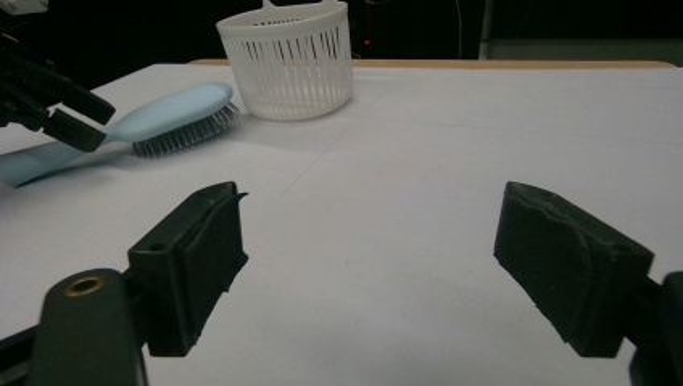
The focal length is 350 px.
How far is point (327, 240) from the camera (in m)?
0.21
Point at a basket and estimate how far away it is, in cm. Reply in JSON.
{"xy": [285, 42], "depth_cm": 30.8}
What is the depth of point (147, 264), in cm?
6.4
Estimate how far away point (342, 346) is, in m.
0.16
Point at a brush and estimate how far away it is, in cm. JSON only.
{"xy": [189, 116], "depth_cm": 32.2}
